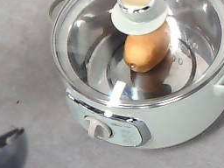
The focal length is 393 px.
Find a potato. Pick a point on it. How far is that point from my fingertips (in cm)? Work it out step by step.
Where the fingertips would meet: pixel (170, 138), depth ≈ 13.4 cm
Potato: pixel (146, 49), depth ≈ 53.2 cm
Ahead = object depth - fingertip depth = 53.2 - 13.4 = 39.8 cm
Right of the fingertips ≈ -3.3 cm
Down from the fingertips ≈ -4.4 cm
Straight-line distance = √(ahead² + right² + down²) = √(39.8² + (-3.3)² + (-4.4)²) = 40.2 cm
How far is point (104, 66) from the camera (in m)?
0.60
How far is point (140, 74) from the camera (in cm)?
58.1
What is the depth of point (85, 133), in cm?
58.2
